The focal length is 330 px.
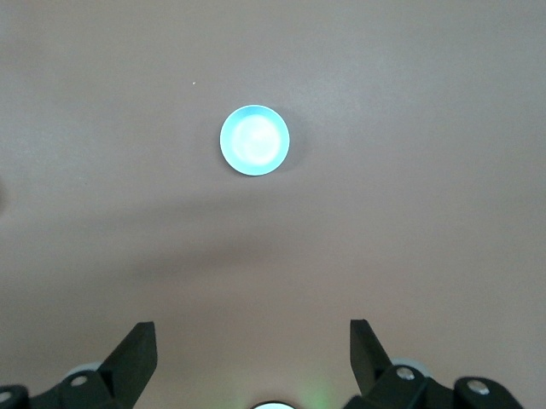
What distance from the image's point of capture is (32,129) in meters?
0.596

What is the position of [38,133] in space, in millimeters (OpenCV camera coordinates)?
(-432, -133, 598)

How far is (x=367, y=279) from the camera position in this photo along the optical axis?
658 millimetres

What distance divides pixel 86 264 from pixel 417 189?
0.659m

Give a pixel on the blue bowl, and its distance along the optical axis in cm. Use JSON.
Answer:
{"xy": [254, 141], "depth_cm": 60.4}

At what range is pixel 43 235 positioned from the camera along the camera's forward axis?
633 mm

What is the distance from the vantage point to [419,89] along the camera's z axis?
59.2 centimetres

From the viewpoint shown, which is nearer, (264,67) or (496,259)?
(264,67)

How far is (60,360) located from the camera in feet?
2.241

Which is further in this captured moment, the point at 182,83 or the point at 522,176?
the point at 522,176

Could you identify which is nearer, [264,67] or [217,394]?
[264,67]

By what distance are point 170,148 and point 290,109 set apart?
232 millimetres

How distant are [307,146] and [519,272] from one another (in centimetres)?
50.0

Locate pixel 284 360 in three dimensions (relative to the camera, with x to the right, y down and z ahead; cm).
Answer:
(2.0, 32.6, 69.0)

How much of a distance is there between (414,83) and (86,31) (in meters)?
0.584

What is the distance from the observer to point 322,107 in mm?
597

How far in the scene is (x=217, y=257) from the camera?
25.43 inches

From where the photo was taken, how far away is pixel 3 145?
23.66 inches
